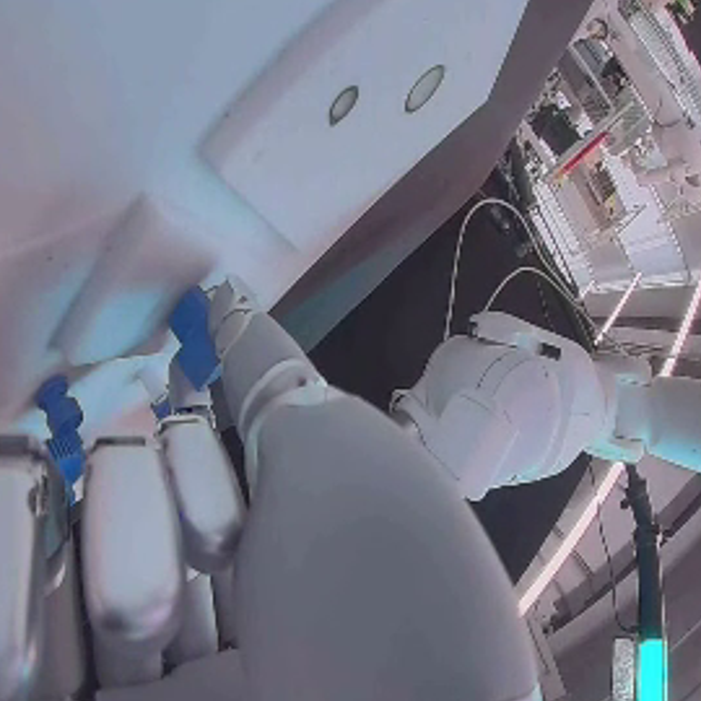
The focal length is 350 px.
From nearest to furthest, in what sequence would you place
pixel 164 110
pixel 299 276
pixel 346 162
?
1. pixel 164 110
2. pixel 346 162
3. pixel 299 276

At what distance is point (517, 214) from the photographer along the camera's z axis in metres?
0.640

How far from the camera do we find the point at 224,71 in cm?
7.4

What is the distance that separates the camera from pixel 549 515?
1269 mm

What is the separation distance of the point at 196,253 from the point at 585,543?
3648 mm

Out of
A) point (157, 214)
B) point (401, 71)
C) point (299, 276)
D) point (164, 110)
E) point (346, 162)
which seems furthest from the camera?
point (299, 276)

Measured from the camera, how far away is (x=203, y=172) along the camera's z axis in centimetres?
9.6

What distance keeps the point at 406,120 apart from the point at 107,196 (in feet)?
0.462

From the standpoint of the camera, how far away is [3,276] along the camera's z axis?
0.056 meters

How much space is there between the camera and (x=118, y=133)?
0.062 meters

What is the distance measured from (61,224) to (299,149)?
0.083m

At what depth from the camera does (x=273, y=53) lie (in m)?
0.082

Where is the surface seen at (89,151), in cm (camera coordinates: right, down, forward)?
(-5.3, -3.8, 5.9)

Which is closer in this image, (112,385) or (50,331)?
(50,331)

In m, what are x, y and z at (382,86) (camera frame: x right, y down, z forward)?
(0.016, -0.083, 0.128)

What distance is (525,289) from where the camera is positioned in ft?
2.150

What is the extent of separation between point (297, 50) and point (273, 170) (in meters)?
0.039

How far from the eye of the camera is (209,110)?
8.0 centimetres

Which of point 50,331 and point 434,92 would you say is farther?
point 434,92

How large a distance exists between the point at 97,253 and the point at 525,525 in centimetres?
147.5

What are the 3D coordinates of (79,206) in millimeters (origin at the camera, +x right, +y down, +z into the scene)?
(-62, -31, 66)

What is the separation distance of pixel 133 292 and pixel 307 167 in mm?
77
